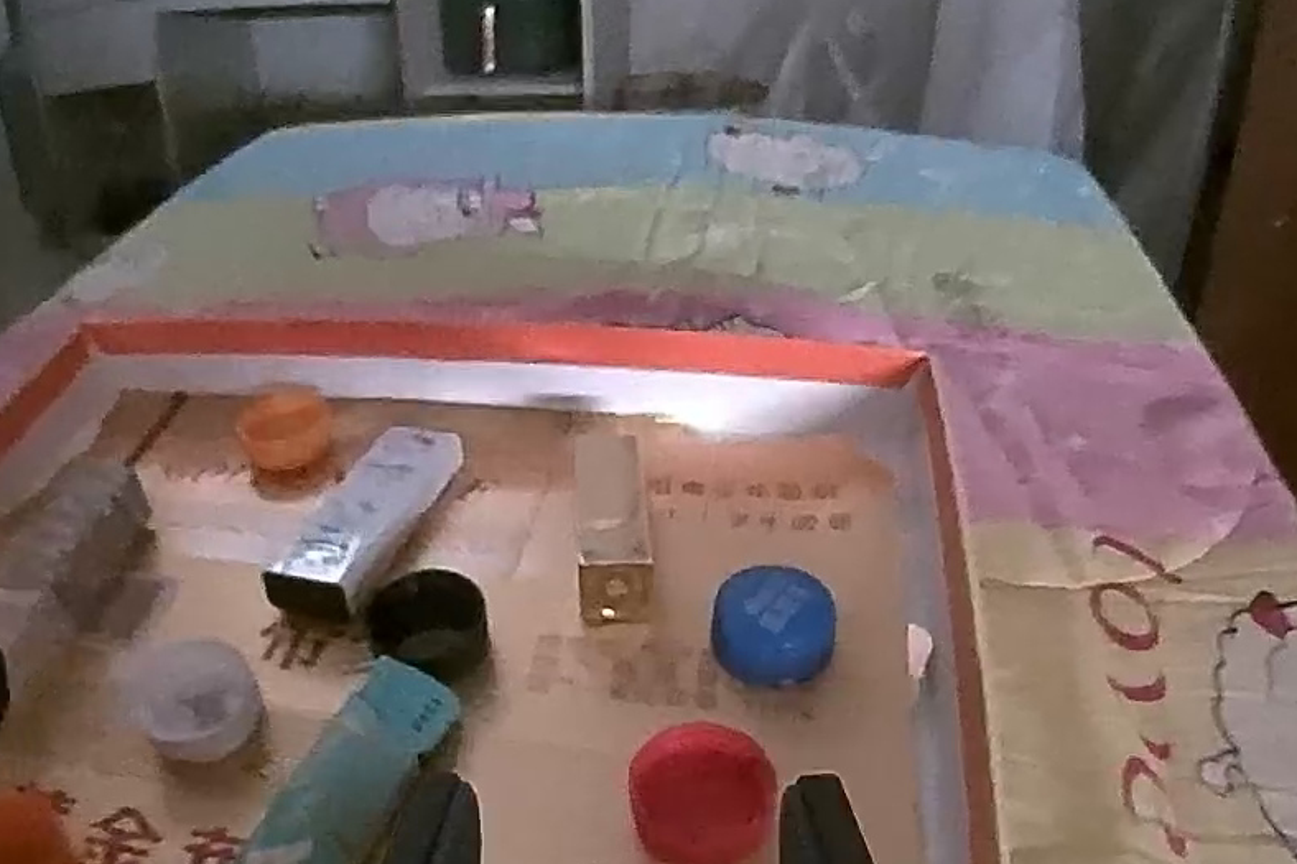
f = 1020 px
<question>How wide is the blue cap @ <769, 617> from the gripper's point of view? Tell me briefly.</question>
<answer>The estimated width of the blue cap @ <769, 617> is 2.9 cm.</answer>
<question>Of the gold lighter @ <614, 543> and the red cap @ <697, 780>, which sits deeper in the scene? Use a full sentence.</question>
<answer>Between the gold lighter @ <614, 543> and the red cap @ <697, 780>, the greater distance from the camera belongs to the gold lighter.</answer>
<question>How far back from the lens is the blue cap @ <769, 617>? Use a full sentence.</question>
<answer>The camera is separated from the blue cap @ <769, 617> by 23.4 cm.</answer>
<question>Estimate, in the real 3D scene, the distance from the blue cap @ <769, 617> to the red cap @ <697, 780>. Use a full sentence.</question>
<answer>A straight line from the blue cap @ <769, 617> to the red cap @ <697, 780> would be 4.6 cm long.</answer>
